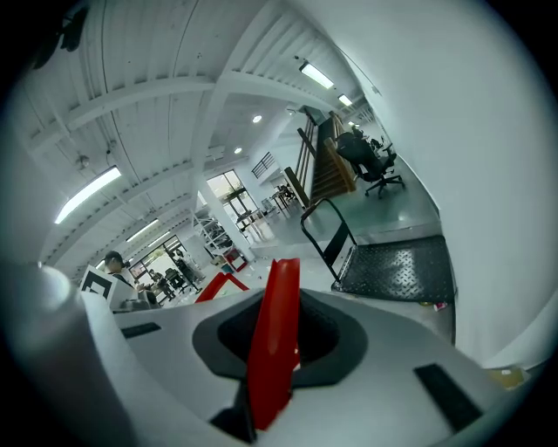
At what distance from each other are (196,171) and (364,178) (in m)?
3.419

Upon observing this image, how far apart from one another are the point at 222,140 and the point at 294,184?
5.768 meters

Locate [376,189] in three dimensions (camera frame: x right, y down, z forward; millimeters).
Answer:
(1608, -619, 1964)

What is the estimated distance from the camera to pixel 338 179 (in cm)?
311.7

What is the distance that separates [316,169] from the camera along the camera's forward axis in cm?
412.4

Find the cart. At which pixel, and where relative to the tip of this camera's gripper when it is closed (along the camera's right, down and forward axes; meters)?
(396, 270), offset (0.852, 0.276, 0.674)

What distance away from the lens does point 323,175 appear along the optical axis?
3.680m

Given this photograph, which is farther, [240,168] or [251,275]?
[240,168]

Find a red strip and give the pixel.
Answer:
(273, 335)

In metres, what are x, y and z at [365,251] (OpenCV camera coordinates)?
(0.800, 0.250, 1.143)

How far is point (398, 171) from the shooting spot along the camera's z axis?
1.915 metres

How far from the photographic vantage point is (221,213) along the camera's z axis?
3.135 metres

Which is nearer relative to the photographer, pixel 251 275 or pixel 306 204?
pixel 251 275

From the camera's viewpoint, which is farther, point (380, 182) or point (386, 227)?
point (380, 182)

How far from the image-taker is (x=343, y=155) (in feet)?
5.456

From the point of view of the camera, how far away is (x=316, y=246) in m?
0.935

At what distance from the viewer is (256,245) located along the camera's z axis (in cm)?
325.0

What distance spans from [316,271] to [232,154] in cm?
892.5

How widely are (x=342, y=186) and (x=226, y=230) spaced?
119.80 inches
